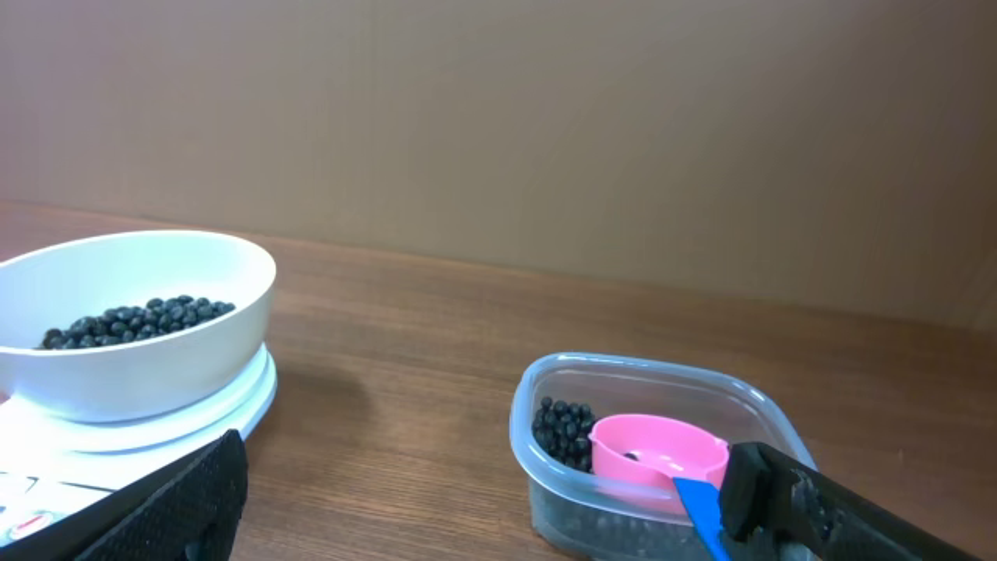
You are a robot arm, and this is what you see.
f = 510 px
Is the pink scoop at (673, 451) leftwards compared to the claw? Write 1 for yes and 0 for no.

0

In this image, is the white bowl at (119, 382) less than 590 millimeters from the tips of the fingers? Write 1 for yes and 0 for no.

1

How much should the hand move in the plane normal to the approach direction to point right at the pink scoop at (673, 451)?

The in-plane displacement from the gripper axis to the pink scoop at (673, 451) amounts to 109 millimeters to the right and 151 millimeters down.

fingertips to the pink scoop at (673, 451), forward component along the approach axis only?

Around 165 millimeters to go.

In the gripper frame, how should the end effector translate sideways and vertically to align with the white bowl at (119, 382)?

Move the gripper 195 millimeters to the left and 85 millimeters down.

